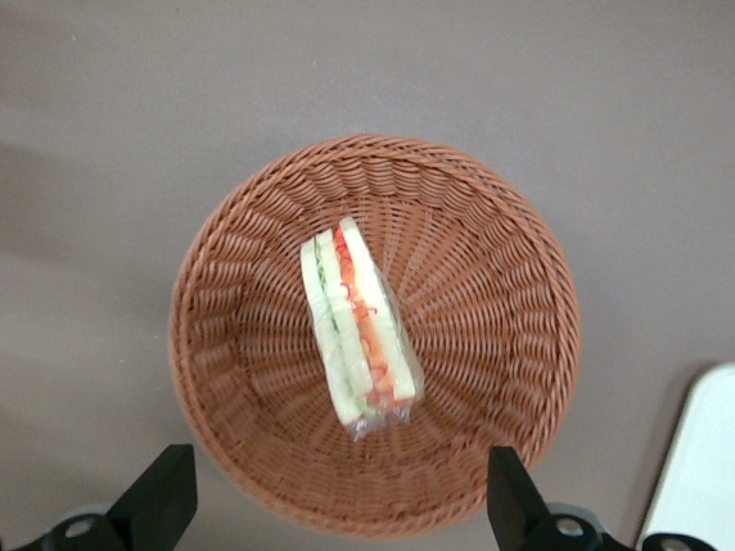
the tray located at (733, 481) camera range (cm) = 41
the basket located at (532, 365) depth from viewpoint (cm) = 37
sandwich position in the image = (357, 326)
